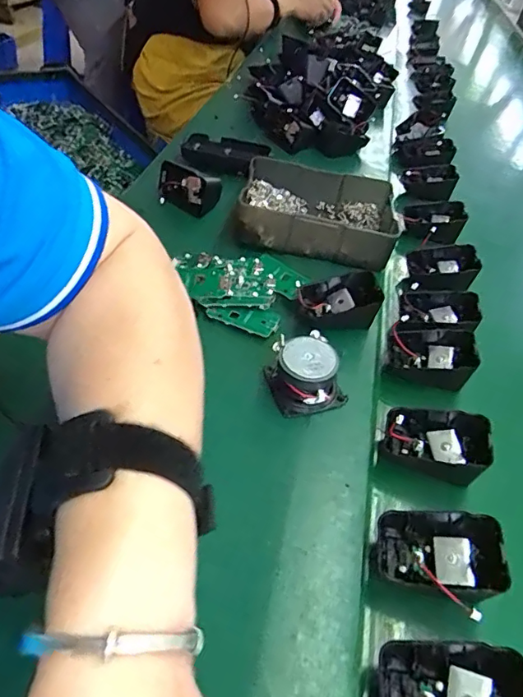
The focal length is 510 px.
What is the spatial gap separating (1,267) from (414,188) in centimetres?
55.4

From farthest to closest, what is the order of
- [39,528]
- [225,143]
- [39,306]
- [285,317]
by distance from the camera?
[225,143], [285,317], [39,306], [39,528]

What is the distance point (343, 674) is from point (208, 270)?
314 mm

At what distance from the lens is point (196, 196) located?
54.1cm

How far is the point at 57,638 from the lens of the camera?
0.583ft

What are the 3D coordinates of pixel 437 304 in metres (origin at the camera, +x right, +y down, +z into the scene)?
(0.165, -0.042, 0.466)

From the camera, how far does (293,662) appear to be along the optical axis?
27.2 centimetres

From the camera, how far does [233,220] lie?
1.619 ft

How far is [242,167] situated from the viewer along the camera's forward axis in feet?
1.975

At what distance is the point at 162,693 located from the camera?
17.5 centimetres

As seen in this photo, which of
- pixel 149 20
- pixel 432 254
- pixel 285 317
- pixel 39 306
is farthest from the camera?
pixel 149 20

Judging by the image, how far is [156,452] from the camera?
0.219 meters

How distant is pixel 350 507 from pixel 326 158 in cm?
51.0

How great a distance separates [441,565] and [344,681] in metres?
0.082

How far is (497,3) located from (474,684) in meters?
2.476

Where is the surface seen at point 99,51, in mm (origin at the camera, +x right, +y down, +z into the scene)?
(-493, -903, 1480)

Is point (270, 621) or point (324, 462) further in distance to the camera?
point (324, 462)

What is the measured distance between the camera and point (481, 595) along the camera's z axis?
0.281 metres

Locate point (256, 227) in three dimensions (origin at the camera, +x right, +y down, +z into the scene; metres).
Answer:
(-0.005, -0.120, 0.490)

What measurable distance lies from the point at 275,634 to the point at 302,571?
3.6cm

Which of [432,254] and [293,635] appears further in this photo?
[432,254]

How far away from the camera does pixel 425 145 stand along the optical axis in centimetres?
70.2

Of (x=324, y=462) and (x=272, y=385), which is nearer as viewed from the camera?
(x=324, y=462)
